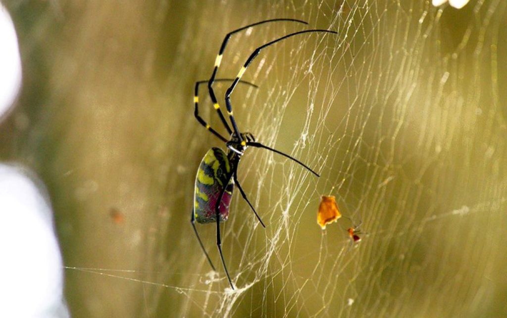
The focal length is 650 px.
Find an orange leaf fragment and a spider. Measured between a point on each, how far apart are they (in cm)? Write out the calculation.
Orange leaf fragment: at (328, 211), depth ≈ 15.6 cm
Spider: at (227, 163), depth ≈ 15.2 cm
Difference across the image ≈ 2.7 cm
Depth difference = 15.6 - 15.2 = 0.4 cm
Total distance = √(difference across the image² + depth difference²) = √(2.7² + 0.4²) = 2.7 cm
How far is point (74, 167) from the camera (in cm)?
20.9
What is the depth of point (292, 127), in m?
0.174
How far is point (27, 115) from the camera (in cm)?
18.2
